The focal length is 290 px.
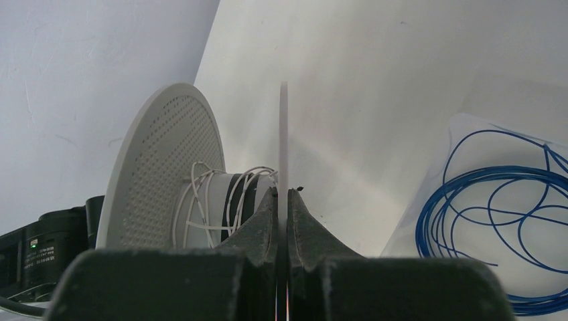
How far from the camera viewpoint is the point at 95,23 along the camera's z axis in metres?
0.562

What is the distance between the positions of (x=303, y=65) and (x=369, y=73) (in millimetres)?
118

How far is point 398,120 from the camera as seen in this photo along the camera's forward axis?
1.107ft

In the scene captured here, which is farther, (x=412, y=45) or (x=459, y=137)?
(x=412, y=45)

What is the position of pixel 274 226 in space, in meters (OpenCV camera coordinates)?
(-0.004, 0.021, 0.094)

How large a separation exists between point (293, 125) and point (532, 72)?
287mm

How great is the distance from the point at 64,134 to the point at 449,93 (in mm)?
724

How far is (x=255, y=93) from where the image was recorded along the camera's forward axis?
1.712 feet

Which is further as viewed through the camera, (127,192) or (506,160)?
(506,160)

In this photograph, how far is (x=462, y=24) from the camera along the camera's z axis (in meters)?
0.297

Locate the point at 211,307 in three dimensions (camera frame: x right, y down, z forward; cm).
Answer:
(-0.8, 1.5, 3.0)

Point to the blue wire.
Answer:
[489,208]

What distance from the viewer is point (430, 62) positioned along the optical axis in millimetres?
317

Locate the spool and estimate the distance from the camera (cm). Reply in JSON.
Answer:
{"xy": [164, 168], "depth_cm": 13.9}

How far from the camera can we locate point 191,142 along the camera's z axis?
0.565 ft

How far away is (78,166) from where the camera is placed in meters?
0.666

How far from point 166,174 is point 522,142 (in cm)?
29.5

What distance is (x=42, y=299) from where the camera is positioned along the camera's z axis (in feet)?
0.883
